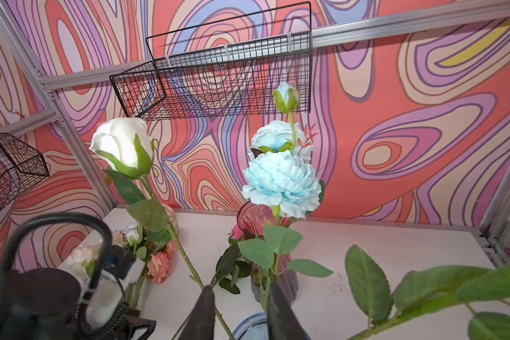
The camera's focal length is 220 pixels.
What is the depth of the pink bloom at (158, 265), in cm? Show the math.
Actual span ~ 7.1 cm
Opposite edges: (156, 253), (161, 282)
Apparent span = sqrt((161 - 156)**2 + (282 - 253)**2) = 29 px
Depth = focal length * actual span / apparent span = 220 * 7.1 / 29 = 53.9 cm
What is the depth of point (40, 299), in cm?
20.0
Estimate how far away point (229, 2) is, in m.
0.482
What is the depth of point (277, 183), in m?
0.197
